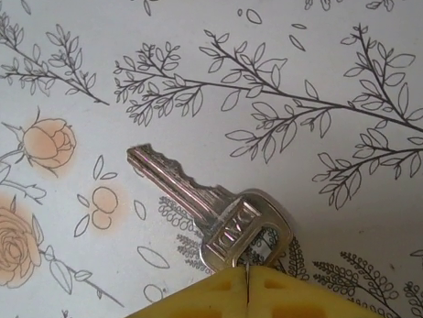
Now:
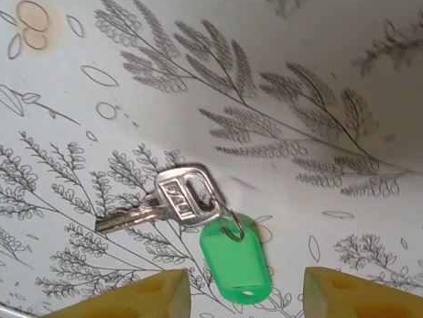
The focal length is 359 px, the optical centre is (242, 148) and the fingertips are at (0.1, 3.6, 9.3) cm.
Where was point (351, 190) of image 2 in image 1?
out of view
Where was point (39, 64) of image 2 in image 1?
[99, 243]
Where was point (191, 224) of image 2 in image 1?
out of view
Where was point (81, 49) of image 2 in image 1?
[140, 231]
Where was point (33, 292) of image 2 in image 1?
out of view
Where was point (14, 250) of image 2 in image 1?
out of view
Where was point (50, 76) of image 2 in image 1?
[107, 255]
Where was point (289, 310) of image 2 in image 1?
out of view
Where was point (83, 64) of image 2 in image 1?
[140, 245]
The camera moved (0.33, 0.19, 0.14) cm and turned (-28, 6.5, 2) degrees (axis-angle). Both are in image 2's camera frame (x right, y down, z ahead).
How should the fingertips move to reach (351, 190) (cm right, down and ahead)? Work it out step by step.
Match in image 1: out of view, so can't triangulate
Depth ≈ 12.0 cm
Right of the camera = (x - centre x) * depth / focal length = (351 - 242) * 12.0 / 359 = 3.6 cm
Down from the camera = (y - centre y) * depth / focal length = (190 - 148) * 12.0 / 359 = 1.4 cm
From the fingertips = (right, down, depth) - fingertips = (3.6, 1.4, 12.0) - (0.1, 3.6, 9.3) = (3.5, -2.2, 2.7) cm
Between the fingers? no
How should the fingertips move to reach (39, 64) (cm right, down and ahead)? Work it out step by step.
Match in image 1: (99, 243)
Lens distortion: small, but there's too little parallax to triangulate reliably
Depth ≈ 10.6 cm
Right of the camera = (x - centre x) * depth / focal length = (39 - 242) * 10.6 / 359 = -6.0 cm
Down from the camera = (y - centre y) * depth / focal length = (64 - 148) * 10.6 / 359 = -2.5 cm
From the fingertips = (right, down, depth) - fingertips = (-6.0, -2.5, 10.6) - (0.1, 3.6, 9.3) = (-6.1, -6.1, 1.3) cm
Between the fingers? no
